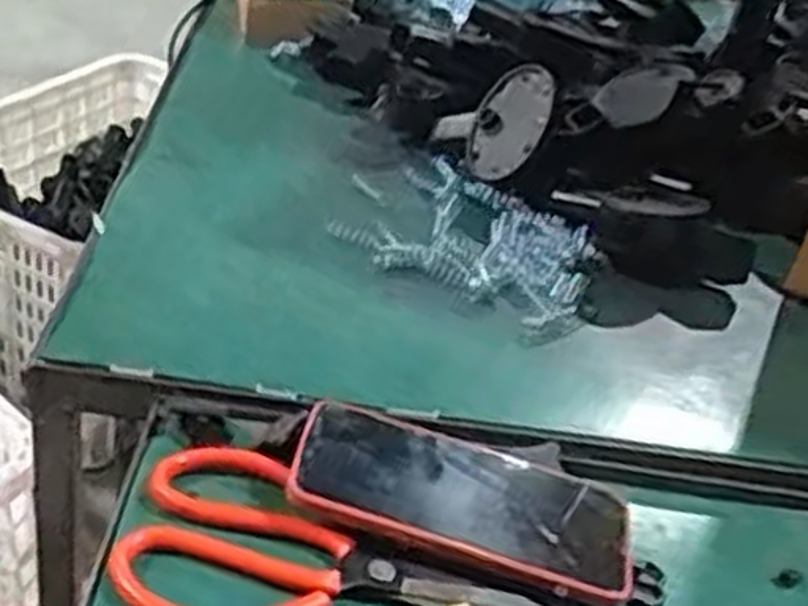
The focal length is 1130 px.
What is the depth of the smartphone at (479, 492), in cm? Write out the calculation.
Edges: (295, 450), (631, 556)
True size across the view ~ 16.8 cm
Size in pixels = sqrt((631 - 295)**2 + (556 - 450)**2) = 352 px
Distance from the camera = focal length * true size / size in pixels = 1130 * 16.8 / 352 = 53.9 cm
